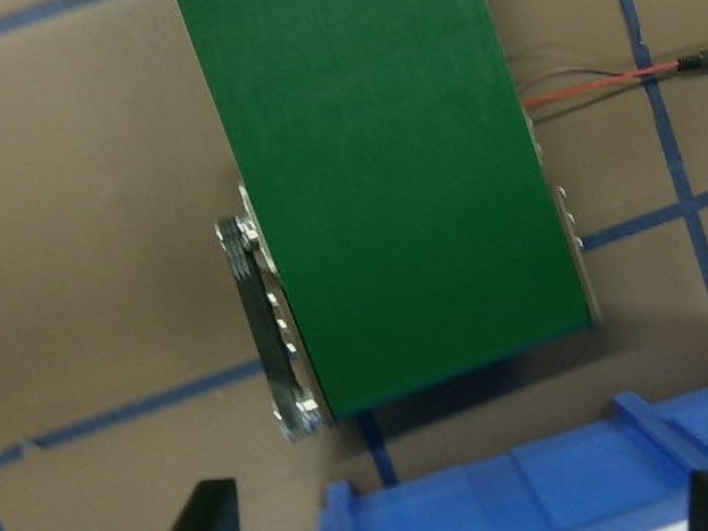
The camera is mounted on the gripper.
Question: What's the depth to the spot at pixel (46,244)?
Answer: 459 mm

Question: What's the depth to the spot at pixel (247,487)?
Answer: 480 mm

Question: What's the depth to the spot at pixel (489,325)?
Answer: 395 mm

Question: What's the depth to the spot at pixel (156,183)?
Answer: 455 mm

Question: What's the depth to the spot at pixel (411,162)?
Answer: 383 mm

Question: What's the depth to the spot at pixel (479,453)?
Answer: 476 mm

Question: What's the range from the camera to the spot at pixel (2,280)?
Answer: 462 mm

